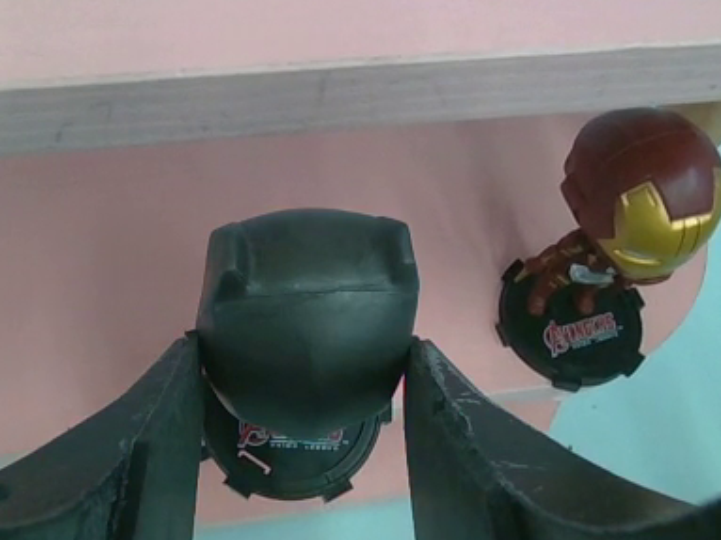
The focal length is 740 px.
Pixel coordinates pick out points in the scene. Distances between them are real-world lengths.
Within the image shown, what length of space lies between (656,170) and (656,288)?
0.343 ft

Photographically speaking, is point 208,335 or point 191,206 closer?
point 208,335

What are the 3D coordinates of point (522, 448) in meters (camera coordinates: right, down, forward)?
(0.020, 0.022, 0.090)

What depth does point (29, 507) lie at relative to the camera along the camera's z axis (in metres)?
0.068

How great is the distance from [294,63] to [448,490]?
0.213 feet

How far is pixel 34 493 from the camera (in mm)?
73

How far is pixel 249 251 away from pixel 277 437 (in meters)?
0.045

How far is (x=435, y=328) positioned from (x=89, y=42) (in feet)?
0.635

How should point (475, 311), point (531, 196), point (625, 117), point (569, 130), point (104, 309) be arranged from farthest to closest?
1. point (569, 130)
2. point (531, 196)
3. point (475, 311)
4. point (104, 309)
5. point (625, 117)

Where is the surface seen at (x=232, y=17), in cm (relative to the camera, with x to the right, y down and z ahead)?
(-2.0, -3.9, 11.2)

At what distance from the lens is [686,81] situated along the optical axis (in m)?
0.133

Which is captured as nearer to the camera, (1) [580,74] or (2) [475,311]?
(1) [580,74]

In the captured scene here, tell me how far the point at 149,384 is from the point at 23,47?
5.4 cm

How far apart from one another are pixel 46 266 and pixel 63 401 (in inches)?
2.16

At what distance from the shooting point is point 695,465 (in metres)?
0.475

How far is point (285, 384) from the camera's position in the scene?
13.2cm

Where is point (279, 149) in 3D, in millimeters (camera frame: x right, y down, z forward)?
(-35, -51, 311)

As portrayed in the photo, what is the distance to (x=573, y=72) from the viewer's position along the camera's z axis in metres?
0.124

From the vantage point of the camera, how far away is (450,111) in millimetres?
126

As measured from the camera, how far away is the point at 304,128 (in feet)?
0.397

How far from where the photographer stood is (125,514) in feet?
0.237

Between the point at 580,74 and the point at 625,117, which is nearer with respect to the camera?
the point at 580,74

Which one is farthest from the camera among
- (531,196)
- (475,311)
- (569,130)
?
(569,130)
